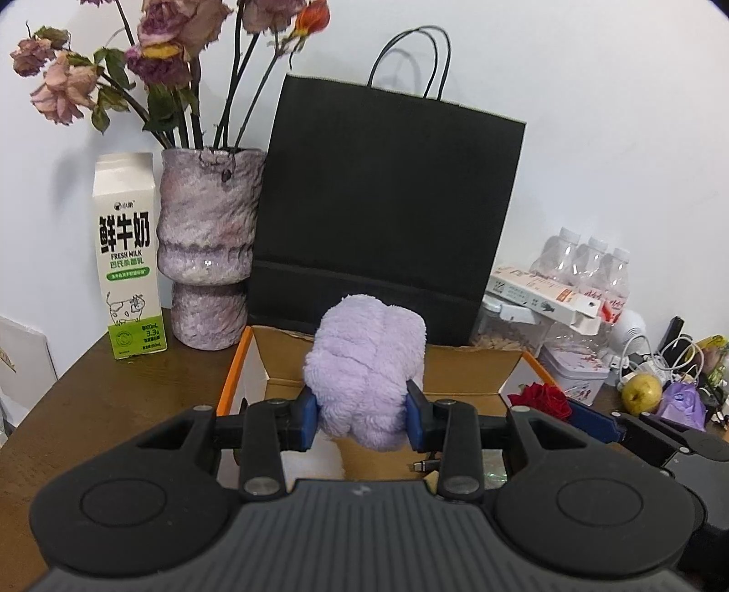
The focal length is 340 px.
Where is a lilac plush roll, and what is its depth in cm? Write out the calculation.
Pixel: (368, 350)
Edges: (309, 352), (405, 383)
Apparent size = sqrt((405 - 309)^2 + (383 - 352)^2) = 101 px
Actual size: about 4.0 cm
Depth = focal length * actual size / apparent size = 340 * 4.0 / 101 = 13.5 cm
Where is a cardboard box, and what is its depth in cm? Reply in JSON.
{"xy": [269, 356], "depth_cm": 34.3}
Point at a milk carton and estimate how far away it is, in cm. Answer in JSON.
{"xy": [125, 225], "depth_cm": 27.9}
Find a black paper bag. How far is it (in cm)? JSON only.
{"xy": [386, 194], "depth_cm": 32.0}
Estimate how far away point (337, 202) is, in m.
0.324
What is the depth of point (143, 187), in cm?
27.9
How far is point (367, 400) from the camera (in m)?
0.122
